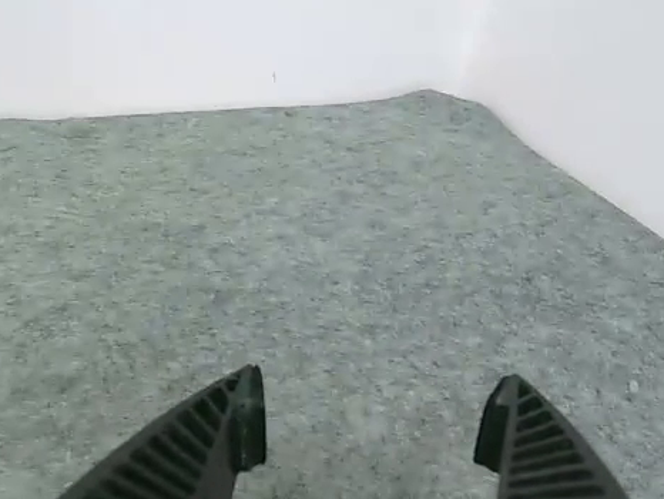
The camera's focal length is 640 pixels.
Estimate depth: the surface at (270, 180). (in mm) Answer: 386mm
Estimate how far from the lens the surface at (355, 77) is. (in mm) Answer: 549mm
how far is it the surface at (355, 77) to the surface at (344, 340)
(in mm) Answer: 320mm
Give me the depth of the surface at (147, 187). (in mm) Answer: 362mm
